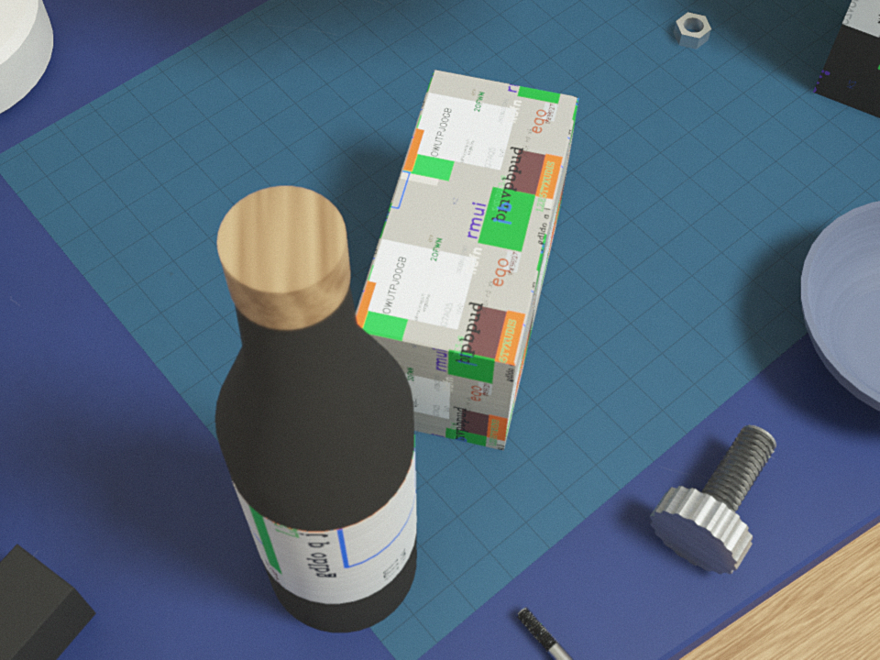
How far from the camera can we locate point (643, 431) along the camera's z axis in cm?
50.5

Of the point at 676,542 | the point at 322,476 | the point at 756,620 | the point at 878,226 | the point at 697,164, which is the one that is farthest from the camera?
the point at 756,620

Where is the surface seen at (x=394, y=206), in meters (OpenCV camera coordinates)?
(-0.018, -0.049, 0.466)

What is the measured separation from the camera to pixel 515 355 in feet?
1.42

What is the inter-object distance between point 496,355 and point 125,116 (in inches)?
10.32

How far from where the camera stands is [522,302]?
445 millimetres

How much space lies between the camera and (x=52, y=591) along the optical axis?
1.420ft

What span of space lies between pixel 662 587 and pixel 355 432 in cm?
19.7

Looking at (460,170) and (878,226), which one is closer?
(460,170)

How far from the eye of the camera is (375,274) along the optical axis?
0.45m

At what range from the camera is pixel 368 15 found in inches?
24.53

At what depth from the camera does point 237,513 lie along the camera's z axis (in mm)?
485

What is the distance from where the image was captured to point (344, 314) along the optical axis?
29.4cm

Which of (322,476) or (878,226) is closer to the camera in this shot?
(322,476)

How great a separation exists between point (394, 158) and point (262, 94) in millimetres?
78

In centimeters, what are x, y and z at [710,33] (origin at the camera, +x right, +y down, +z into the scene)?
(14.2, -15.6, 61.9)

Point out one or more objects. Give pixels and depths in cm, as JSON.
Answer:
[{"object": "bolt", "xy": [543, 635], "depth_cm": 45.5}, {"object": "bottle", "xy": [314, 418], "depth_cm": 31.9}]

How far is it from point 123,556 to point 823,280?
32.2 centimetres
